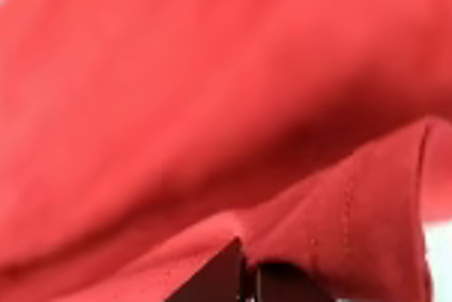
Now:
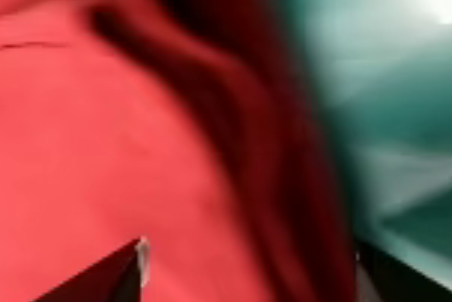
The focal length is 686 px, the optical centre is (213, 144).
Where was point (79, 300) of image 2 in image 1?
on the gripper
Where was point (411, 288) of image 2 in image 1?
on the gripper
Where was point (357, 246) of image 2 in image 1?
on the gripper
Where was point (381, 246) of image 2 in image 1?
on the gripper
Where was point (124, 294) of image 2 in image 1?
on the gripper
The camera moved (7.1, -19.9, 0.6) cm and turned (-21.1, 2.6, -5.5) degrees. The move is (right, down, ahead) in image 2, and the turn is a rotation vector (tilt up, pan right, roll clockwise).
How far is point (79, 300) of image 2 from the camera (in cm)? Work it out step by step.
In image 1: it moves with the camera, so can't triangulate
Estimated depth ≈ 15.2 cm
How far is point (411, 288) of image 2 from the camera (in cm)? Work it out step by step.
In image 1: it moves with the camera, so can't triangulate
Estimated depth ≈ 15.5 cm
